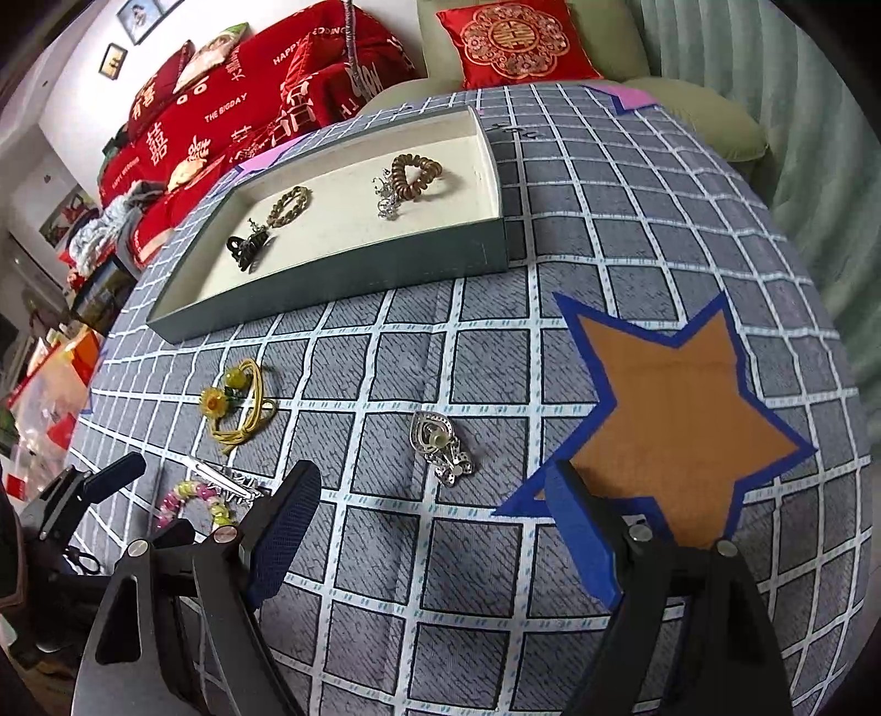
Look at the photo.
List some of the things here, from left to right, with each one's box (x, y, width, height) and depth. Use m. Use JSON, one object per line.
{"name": "shallow rectangular box", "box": [147, 107, 361, 236], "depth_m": 0.218}
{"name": "colorful beaded bracelet", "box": [157, 480, 79, 50], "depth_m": 0.154}
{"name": "silver hair clip", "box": [183, 456, 85, 52], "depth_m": 0.145}
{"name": "silver brooch", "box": [373, 169, 28, 51], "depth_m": 0.225}
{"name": "brown beaded bracelet", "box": [391, 154, 52, 47], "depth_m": 0.218}
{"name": "silver brooch", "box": [410, 411, 65, 76], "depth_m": 0.135}

